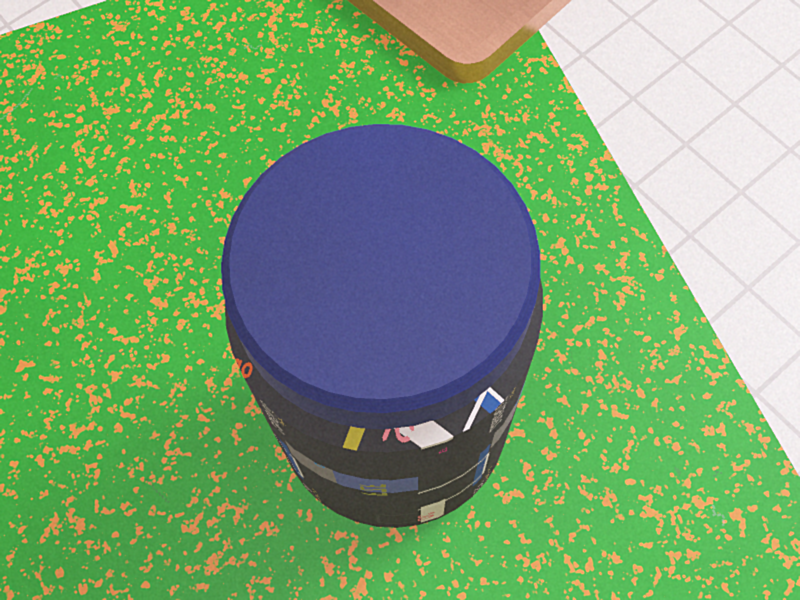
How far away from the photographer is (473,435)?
7.72 inches

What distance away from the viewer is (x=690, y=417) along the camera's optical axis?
0.282 m

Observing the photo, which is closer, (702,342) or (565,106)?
(702,342)

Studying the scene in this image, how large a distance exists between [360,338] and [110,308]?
0.496ft

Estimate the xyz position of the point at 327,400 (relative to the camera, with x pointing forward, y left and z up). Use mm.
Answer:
(171, 13, -18)

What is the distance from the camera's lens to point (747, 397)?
0.284 metres

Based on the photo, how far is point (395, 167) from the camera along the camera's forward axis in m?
0.189

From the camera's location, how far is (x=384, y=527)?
0.890 ft

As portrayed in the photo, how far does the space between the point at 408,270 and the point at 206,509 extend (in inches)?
5.08

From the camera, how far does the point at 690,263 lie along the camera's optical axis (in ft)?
0.992

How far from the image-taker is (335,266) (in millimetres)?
180

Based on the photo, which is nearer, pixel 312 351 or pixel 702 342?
pixel 312 351

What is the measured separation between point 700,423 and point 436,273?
5.42 inches

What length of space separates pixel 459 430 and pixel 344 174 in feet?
0.183

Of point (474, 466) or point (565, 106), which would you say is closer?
point (474, 466)

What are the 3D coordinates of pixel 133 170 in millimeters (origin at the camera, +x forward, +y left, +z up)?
(320, 90, 44)

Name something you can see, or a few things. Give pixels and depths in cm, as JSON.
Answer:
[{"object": "jar", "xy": [384, 316], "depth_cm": 17.6}]

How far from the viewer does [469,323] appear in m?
0.175
